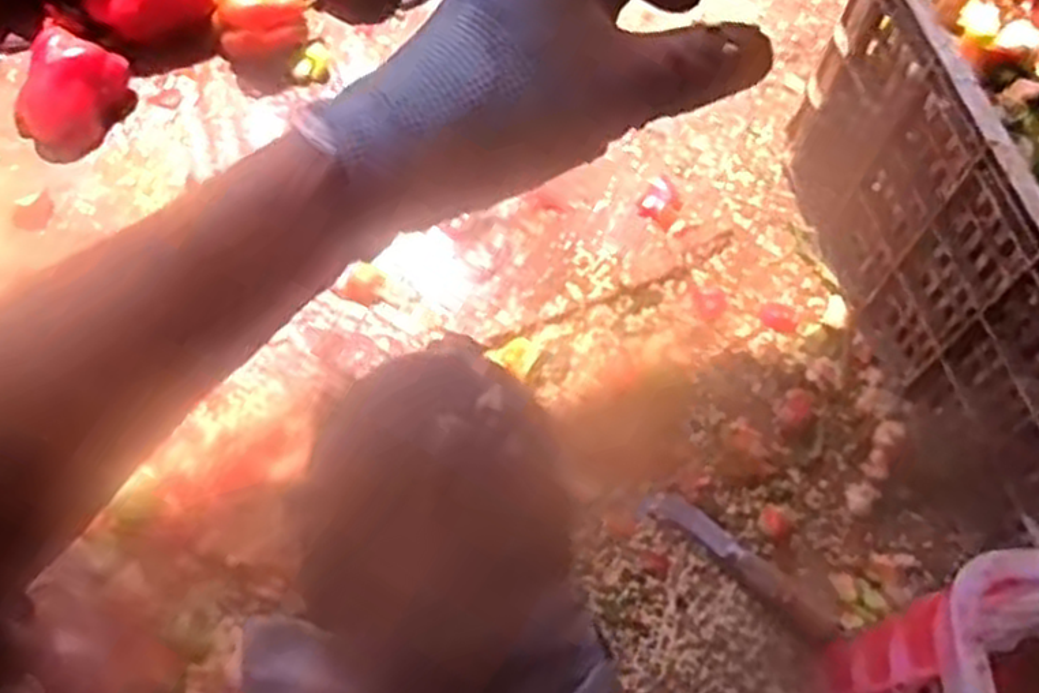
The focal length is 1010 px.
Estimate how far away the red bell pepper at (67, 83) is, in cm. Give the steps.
Edges: (98, 43), (41, 156)
Actual span: about 12.4 cm
Apparent span = sqrt((98 - 41)^2 + (156 - 43)^2) = 127 px
Distance = focal length * actual span / apparent span = 1010 * 12.4 / 127 = 98.6 cm
